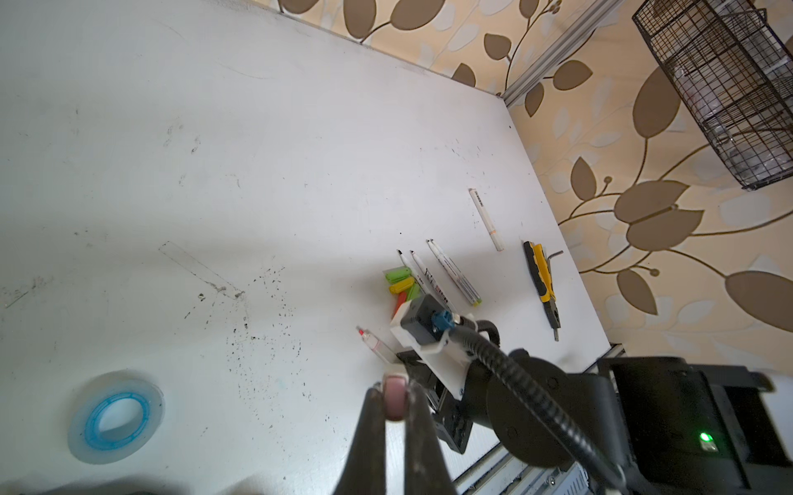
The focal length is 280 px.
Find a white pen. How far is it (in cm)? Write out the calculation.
Pixel: (442, 260)
Endpoints: (427, 239), (476, 305)
Apparent span = sqrt((476 - 427)^2 + (305 - 239)^2) = 82 px
Actual span ≈ 13.2 cm
Depth = focal length * actual span / apparent span = 280 * 13.2 / 82 = 45.1 cm
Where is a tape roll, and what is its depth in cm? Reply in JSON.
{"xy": [97, 446], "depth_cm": 20.0}
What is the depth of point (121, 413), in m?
0.217
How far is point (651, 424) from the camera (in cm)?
19.1
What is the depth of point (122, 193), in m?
0.270
